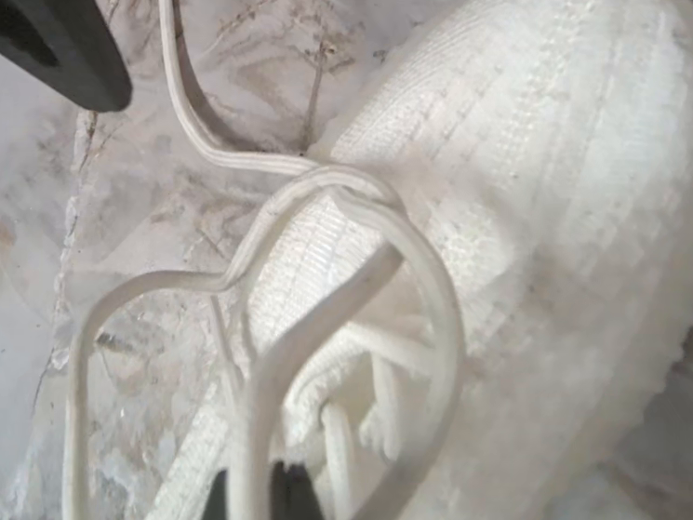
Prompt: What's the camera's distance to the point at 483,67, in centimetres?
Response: I'd say 14.2 centimetres.

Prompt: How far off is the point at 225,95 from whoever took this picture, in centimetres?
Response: I'd estimate 20.4 centimetres.

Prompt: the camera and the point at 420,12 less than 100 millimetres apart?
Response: No.

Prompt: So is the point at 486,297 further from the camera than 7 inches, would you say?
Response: No.

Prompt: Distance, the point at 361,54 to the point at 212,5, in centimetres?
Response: They're about 6.2 centimetres apart.

